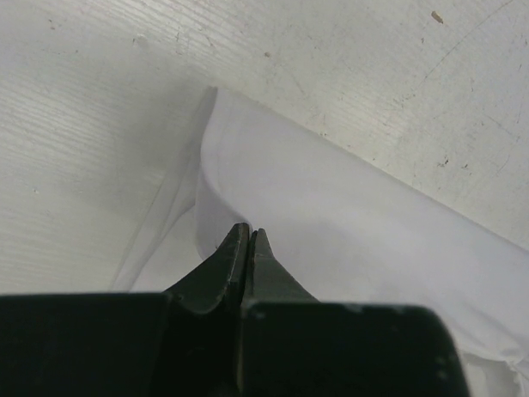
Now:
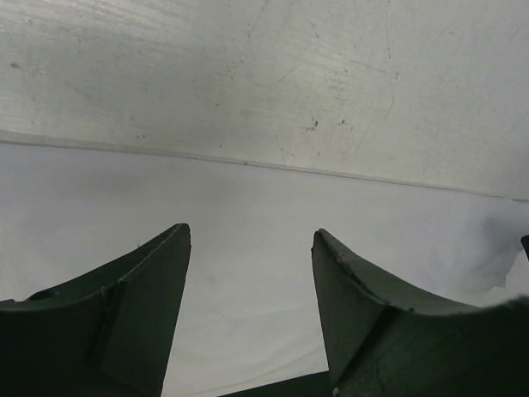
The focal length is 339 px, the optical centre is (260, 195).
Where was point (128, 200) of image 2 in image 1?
[293, 184]
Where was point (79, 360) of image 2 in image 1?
on the gripper
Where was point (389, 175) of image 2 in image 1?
[484, 224]
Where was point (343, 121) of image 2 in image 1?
[466, 166]
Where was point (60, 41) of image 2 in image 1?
[303, 45]
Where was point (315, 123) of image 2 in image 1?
[446, 161]
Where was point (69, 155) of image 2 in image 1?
[270, 134]
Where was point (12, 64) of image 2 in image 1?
[265, 53]
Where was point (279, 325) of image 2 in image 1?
hidden
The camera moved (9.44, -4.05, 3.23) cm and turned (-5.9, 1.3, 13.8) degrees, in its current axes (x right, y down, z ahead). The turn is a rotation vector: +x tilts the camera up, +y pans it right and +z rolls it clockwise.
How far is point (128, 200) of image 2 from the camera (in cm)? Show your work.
Same point in image 1: (293, 184)
Lens distortion: small
With the camera's turn undone = (293, 184) rotated by (5.9, -1.3, -13.8) degrees = (278, 142)
Disparity in x = 278 − 128 = 150 px
Pixels from centre = 278 − 260 = 18 px
Depth = (focal length × move right − pixels from centre × move ahead) ÷ disparity = (339 × 9.44 − 18 × 3.23) ÷ 150 = (3200.16 − 58.14) ÷ 150 = 3142.02 ÷ 150 = 20.9 cm
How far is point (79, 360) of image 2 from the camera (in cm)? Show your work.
Same point in image 1: it moves with the camera, so can't triangulate
Depth by eye ≈ 6.2 cm
